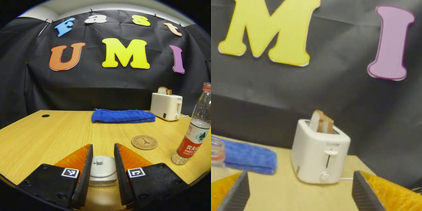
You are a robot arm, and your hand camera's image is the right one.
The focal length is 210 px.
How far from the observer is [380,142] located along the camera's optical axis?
78.7 centimetres

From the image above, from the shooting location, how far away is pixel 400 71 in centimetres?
70.0

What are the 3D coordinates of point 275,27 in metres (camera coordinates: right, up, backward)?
(-0.154, 0.335, -0.727)

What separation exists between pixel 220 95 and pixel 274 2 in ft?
1.545

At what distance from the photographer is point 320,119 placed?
0.642 metres

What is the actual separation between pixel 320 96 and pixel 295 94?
9.2 centimetres

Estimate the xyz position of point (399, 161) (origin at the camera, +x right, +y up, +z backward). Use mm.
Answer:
(327, -257, -757)

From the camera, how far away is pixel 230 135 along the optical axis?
2.599ft

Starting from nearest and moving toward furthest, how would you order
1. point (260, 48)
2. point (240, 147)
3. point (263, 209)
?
point (263, 209) → point (240, 147) → point (260, 48)

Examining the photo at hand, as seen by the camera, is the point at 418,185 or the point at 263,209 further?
the point at 418,185

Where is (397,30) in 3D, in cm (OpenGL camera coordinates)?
(30.6, 30.7, -68.5)

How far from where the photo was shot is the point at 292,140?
80.7 centimetres

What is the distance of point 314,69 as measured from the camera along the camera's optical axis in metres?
0.742

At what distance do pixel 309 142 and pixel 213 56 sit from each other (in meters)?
0.546

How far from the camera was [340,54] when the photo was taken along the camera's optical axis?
28.70 inches

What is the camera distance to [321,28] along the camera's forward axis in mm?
729

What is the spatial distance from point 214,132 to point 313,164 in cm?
47.5

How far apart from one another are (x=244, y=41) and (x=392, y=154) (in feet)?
2.507

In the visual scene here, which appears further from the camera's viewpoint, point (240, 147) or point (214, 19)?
point (214, 19)

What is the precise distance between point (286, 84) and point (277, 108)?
0.344ft

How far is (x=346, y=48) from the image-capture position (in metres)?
0.724

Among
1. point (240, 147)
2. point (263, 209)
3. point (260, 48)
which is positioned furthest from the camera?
point (260, 48)
